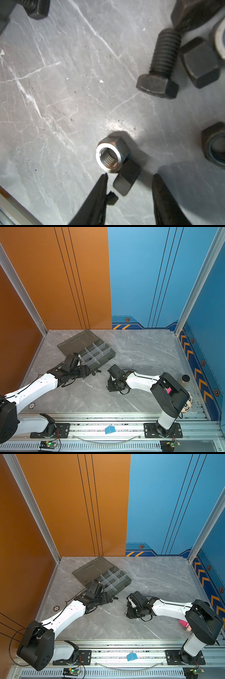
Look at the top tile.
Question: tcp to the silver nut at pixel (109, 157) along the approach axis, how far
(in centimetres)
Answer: 1.4 centimetres

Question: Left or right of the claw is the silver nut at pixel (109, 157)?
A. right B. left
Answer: B

